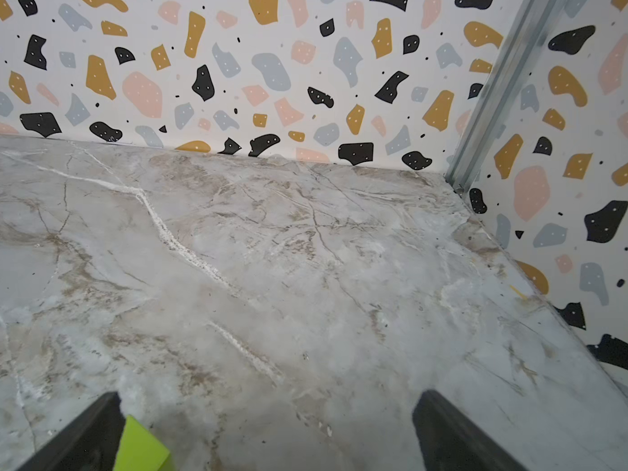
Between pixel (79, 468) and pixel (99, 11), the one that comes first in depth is pixel (79, 468).
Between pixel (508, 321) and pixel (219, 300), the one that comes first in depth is pixel (219, 300).
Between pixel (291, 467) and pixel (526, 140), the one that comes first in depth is pixel (291, 467).
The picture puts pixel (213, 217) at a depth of 32 cm.
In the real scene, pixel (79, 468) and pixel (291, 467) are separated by 13 cm, point to point.
